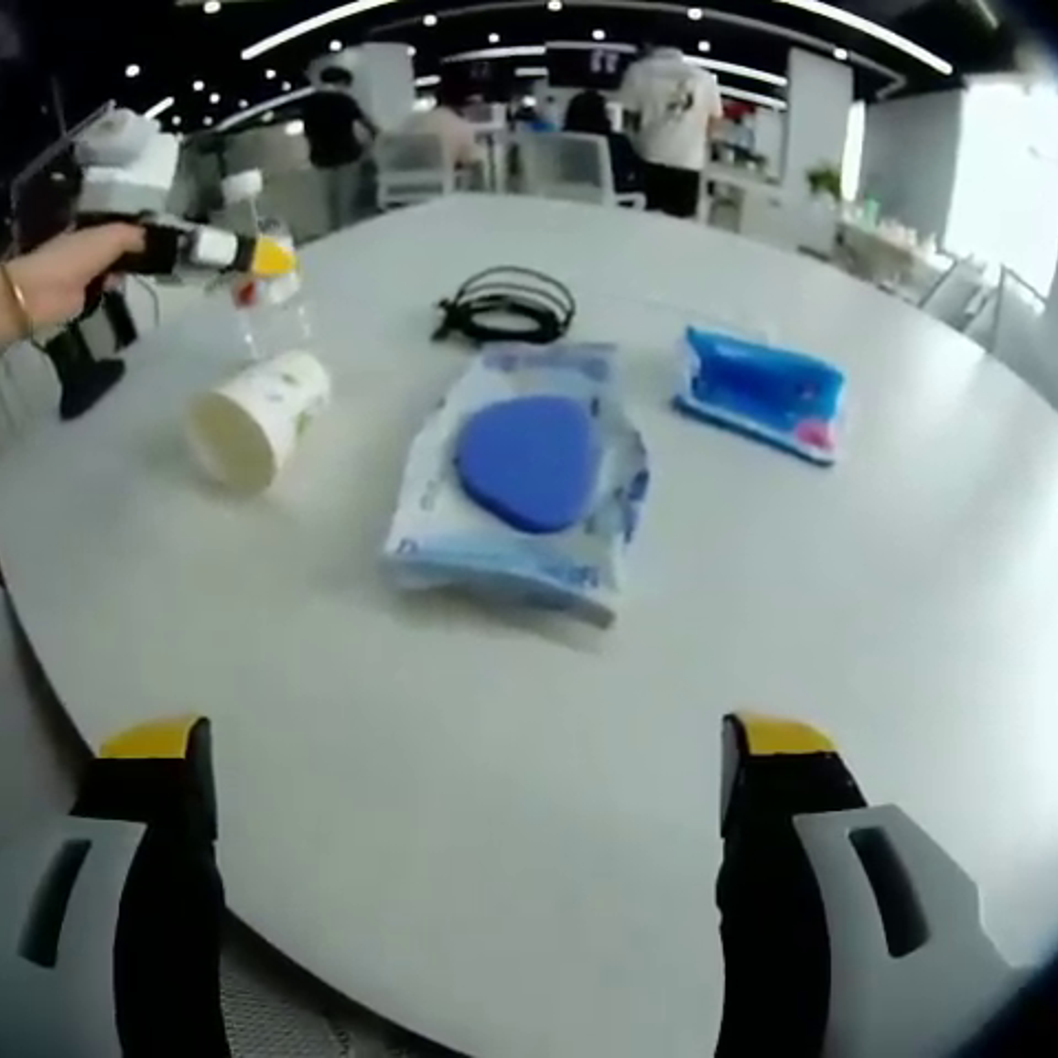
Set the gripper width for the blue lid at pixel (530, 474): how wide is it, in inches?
3.1in.

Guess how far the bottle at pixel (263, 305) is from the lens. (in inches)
12.7in.

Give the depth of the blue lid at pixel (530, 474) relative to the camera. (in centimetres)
24.1cm.

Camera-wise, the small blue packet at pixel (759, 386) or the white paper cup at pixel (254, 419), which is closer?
The white paper cup.

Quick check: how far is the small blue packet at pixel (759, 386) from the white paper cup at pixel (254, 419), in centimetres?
32.9cm.

